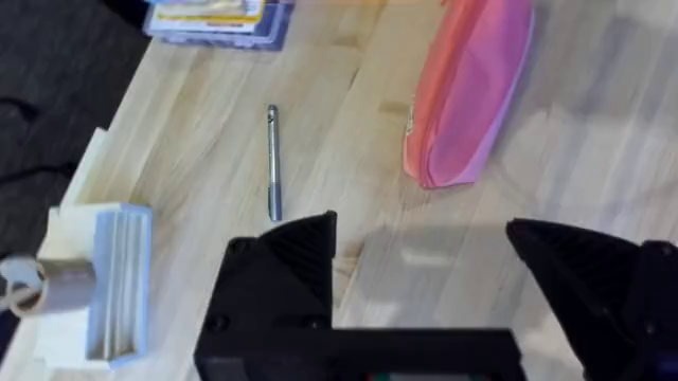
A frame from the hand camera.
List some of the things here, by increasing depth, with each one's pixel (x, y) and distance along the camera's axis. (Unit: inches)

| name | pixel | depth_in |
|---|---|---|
| pink pencil case | [471, 70] | 13.3 |
| silver pen | [274, 195] | 17.7 |

